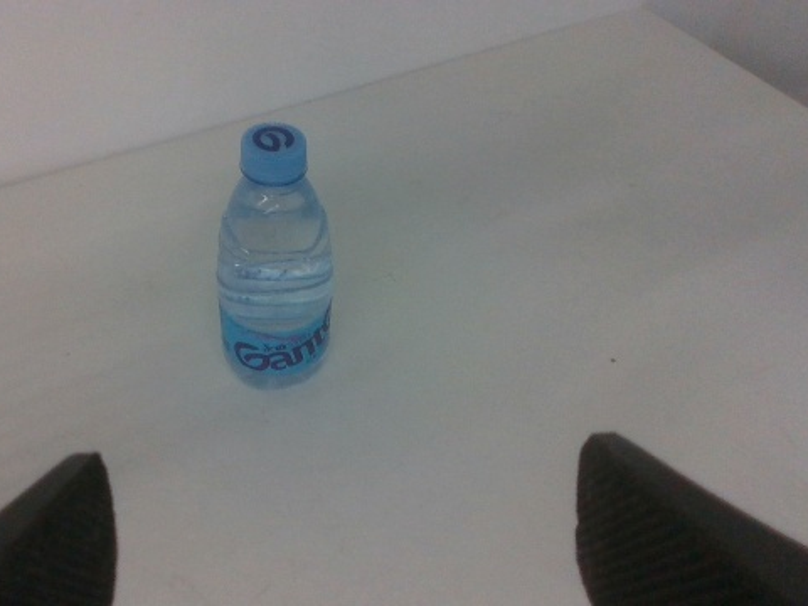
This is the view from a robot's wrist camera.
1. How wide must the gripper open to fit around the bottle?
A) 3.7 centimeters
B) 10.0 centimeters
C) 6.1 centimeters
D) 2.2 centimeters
C
